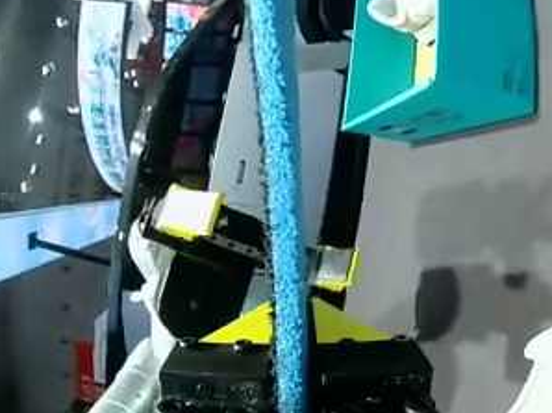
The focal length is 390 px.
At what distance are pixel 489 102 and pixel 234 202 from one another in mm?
2328

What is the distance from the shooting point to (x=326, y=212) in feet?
8.926

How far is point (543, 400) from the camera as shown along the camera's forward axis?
22.2cm

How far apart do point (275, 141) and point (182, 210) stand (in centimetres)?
14.8

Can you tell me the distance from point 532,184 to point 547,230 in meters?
0.059

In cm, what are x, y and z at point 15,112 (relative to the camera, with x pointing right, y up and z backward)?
(-449.7, 147.0, -553.9)

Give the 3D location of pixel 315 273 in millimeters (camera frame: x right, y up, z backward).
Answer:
(27, -47, -270)

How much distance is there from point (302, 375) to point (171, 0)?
7937mm

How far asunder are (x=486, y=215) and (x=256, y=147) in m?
2.217

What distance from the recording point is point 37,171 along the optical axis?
20.641ft

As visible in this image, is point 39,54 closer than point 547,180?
No

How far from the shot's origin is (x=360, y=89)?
2.304 ft

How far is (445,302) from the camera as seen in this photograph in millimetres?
515

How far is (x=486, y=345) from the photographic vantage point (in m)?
0.401

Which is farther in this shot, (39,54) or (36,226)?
(36,226)

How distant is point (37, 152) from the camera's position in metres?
6.200

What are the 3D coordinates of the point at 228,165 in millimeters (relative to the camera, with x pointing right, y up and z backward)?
(-317, 271, -2605)

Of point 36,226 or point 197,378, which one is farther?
point 36,226

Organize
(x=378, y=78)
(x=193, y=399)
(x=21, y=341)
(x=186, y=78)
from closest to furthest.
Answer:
(x=193, y=399), (x=378, y=78), (x=186, y=78), (x=21, y=341)

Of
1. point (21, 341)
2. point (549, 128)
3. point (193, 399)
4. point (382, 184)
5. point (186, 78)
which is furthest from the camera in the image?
point (21, 341)

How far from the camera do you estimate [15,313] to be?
18.870ft

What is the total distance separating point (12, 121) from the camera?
216.86 inches

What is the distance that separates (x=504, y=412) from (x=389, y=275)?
41.7cm
